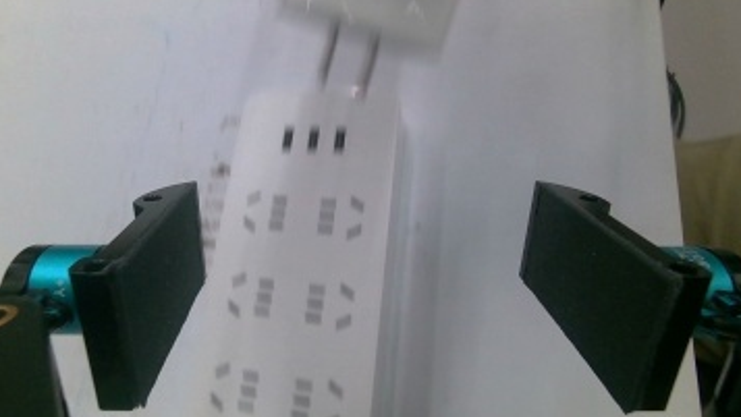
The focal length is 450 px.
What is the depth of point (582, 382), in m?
0.197
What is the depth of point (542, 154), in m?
0.233
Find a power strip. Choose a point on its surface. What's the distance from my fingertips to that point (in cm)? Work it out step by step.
Where the fingertips would meet: at (362, 235), depth ≈ 11.4 cm
Power strip: at (291, 391), depth ≈ 19.6 cm
Forward = object depth − fingertip depth = 19.6 − 11.4 = 8.2 cm
Right of the fingertips ≈ -2.4 cm
Down from the fingertips ≈ 7.4 cm
Total distance = √(forward² + right² + down²) = √(8.2² + (-2.4)² + 7.4²) = 11.3 cm
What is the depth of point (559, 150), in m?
0.232
